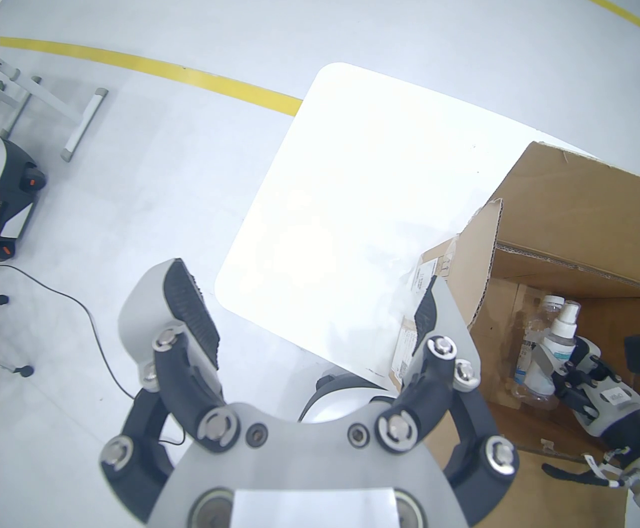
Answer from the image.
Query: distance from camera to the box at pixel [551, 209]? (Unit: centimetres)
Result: approximately 24.7 centimetres
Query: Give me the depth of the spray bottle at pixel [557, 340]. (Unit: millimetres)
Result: approximately 315 millimetres
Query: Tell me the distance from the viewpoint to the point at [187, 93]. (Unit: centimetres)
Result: approximately 122.1 centimetres
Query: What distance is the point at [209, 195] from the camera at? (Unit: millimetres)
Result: approximately 1146 millimetres
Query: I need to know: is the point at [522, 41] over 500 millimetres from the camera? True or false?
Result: true
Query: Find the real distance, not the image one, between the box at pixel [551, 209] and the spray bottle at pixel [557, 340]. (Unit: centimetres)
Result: approximately 19.3 centimetres
